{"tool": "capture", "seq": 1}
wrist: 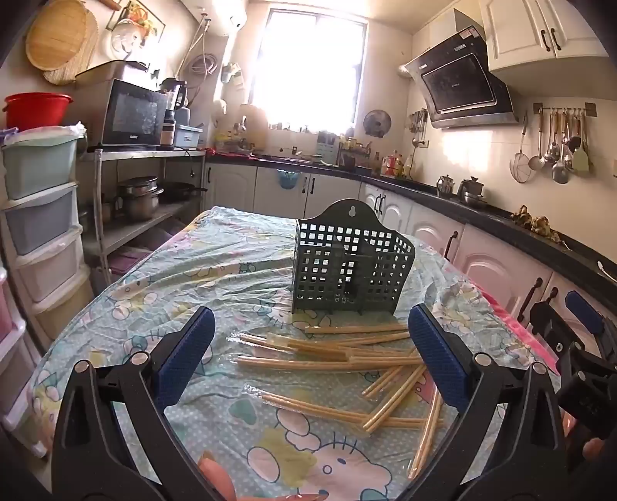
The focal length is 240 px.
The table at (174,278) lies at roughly 358 millimetres from the camera.
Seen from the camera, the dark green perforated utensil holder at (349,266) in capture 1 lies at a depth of 336 millimetres.
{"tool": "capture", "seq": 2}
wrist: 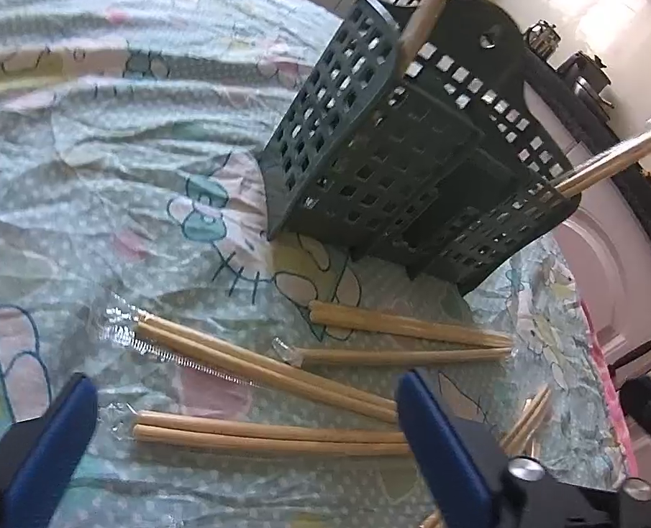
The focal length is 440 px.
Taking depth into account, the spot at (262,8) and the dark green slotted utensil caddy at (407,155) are 364 millimetres apart.
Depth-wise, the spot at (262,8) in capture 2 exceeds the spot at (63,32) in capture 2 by 229 millimetres.
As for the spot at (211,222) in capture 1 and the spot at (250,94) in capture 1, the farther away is the spot at (250,94) in capture 1.
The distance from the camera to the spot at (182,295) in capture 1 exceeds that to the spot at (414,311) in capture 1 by 221 millimetres.
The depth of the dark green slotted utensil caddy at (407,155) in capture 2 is 209 millimetres.
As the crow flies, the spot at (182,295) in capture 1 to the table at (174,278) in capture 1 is 52 millimetres.
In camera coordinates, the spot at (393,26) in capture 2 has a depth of 170 millimetres.
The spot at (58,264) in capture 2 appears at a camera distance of 146 millimetres.
